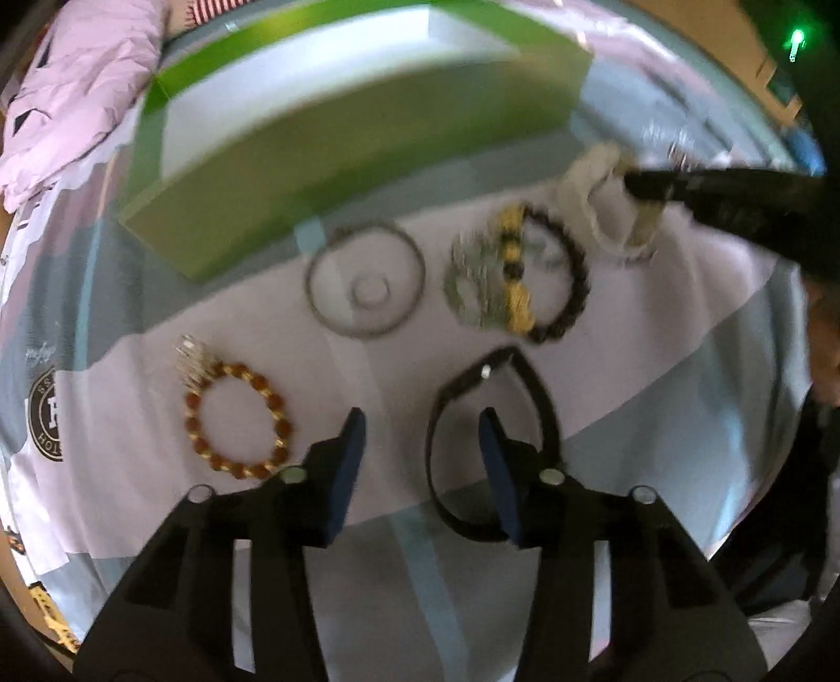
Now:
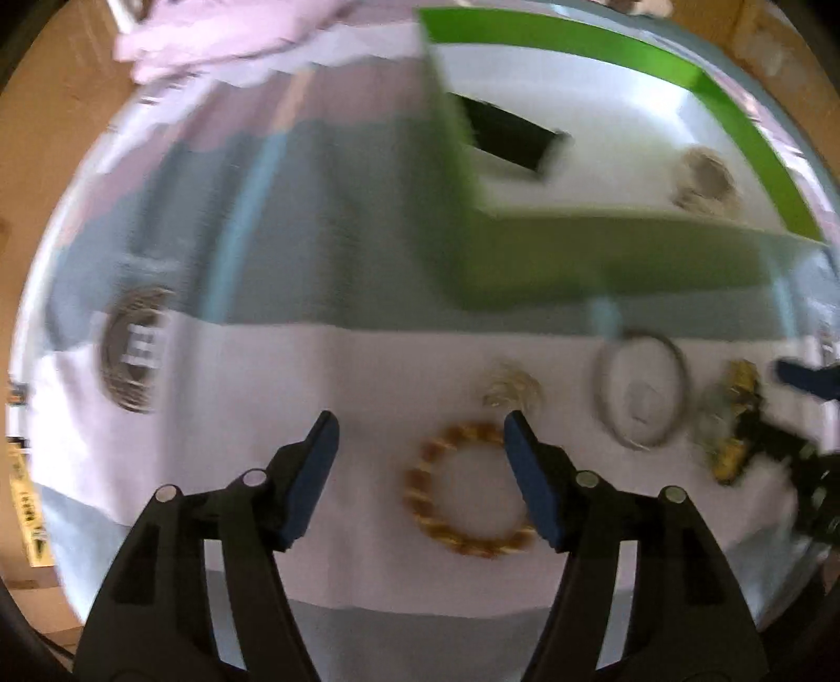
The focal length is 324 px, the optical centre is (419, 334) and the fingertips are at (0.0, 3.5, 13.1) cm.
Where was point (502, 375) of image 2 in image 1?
[230, 321]
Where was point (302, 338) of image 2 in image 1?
[121, 353]
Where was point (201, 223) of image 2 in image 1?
[64, 305]
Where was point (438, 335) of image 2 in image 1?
[187, 312]
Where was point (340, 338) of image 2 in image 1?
[138, 342]
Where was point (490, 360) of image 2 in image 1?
[220, 313]
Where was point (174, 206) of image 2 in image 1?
[50, 303]
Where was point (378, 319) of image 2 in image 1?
[154, 317]
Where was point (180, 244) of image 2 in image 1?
[56, 325]
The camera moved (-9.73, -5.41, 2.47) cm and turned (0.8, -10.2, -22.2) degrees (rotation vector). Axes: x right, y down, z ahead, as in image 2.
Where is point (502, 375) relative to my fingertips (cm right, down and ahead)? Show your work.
Match in image 1: (230, 321)
Lens distortion: too large to triangulate
Depth by eye ≈ 13.6 cm
Right of the camera = (x − centre x) × depth ÷ focal length = (502 − 419) × 13.6 ÷ 324 = 3.5 cm
Down from the camera = (y − centre y) × depth ÷ focal length = (375 − 334) × 13.6 ÷ 324 = 1.7 cm
Offset = (right, down, depth) − fingertips = (3.5, 1.7, 13.6) − (0.0, 3.5, 13.1) = (3.5, -1.8, 0.5) cm
Would the fingertips close on that exact spot? maybe
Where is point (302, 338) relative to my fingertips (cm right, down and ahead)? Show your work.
Match in image 1: (121, 353)
Lens distortion: too large to triangulate
Depth by eye ≈ 14.3 cm
Right of the camera ≈ -5.5 cm
Down from the camera ≈ 0.2 cm
Offset = (right, down, depth) − fingertips = (-5.5, 0.2, 14.3) − (0.0, 3.5, 13.1) = (-5.5, -3.3, 1.2) cm
Would the fingertips close on that exact spot? no
